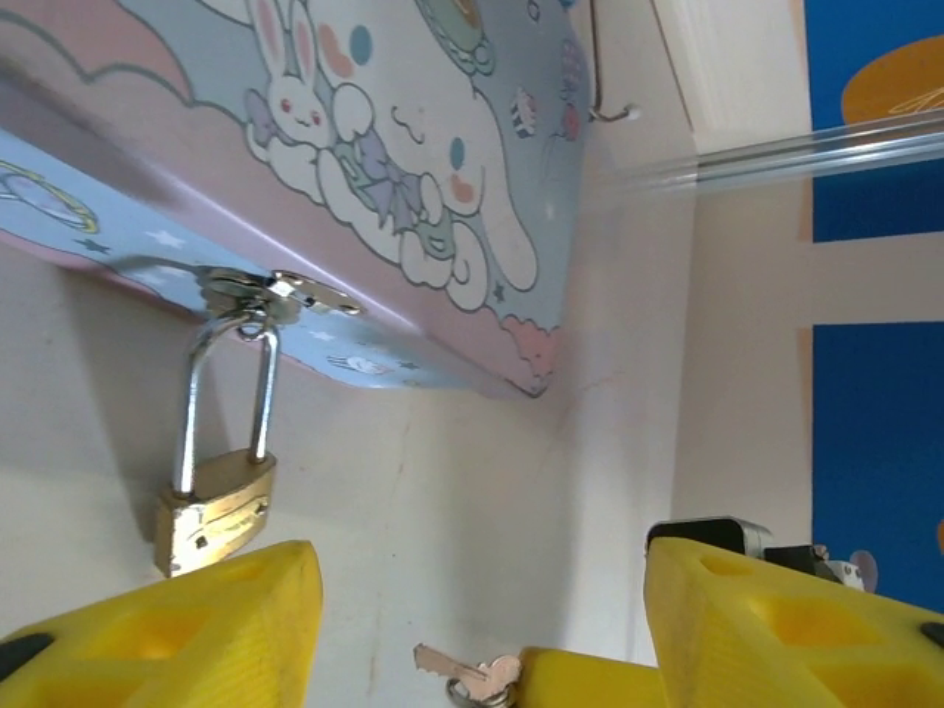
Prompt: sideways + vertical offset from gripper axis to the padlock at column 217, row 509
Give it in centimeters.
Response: 6.7 centimeters left; 2.7 centimeters down

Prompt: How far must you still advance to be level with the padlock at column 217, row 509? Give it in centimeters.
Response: 4.5 centimeters

